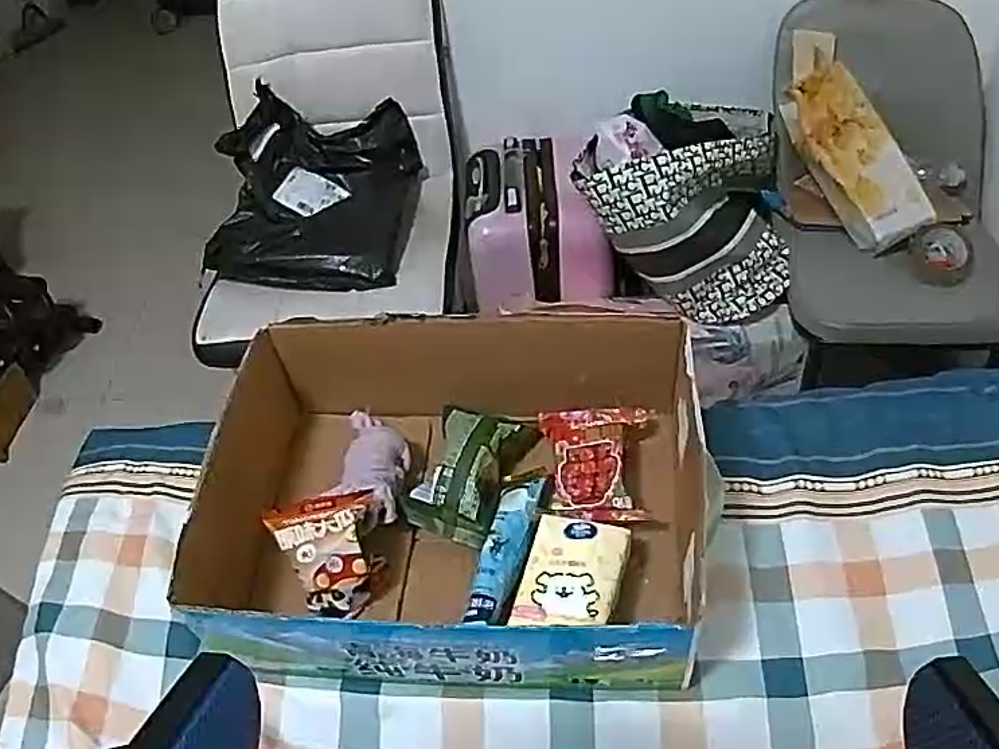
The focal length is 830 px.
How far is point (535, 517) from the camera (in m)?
0.600
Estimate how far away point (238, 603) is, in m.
0.555
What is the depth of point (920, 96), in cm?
124.0
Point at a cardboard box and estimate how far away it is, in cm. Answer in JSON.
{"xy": [210, 514], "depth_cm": 52.4}
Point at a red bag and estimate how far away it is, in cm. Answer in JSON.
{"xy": [596, 463], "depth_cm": 60.4}
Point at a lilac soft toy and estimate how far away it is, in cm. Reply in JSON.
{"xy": [374, 459], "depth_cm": 60.4}
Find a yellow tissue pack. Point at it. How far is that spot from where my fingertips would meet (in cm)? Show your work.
Where the fingertips would meet: pixel (585, 658), depth ~ 12.9 cm
Yellow tissue pack: pixel (573, 570), depth ~ 52.9 cm
Forward = object depth - fingertip depth = 52.9 - 12.9 = 40.0 cm
Right of the fingertips ~ -0.4 cm
Down from the fingertips ~ 5.4 cm
Total distance = sqrt(forward**2 + right**2 + down**2) = sqrt(40.0**2 + (-0.4)**2 + 5.4**2) = 40.4 cm
